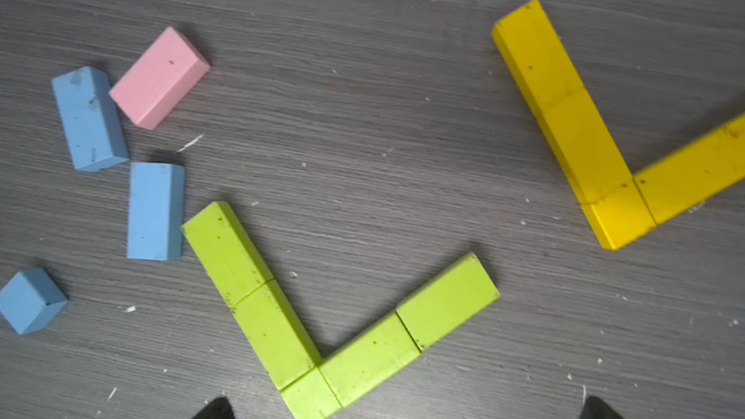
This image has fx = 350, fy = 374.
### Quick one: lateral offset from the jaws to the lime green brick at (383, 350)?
It comes to 21mm to the left.

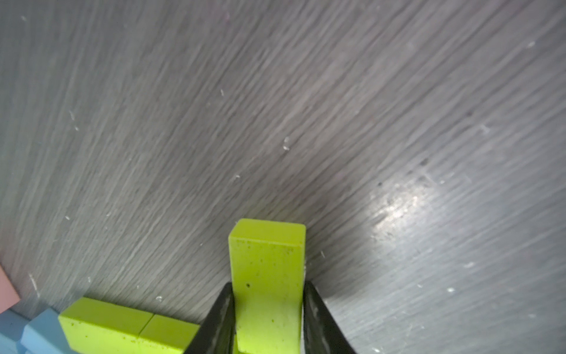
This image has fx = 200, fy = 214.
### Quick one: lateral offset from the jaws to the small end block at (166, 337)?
It comes to 63mm to the left.

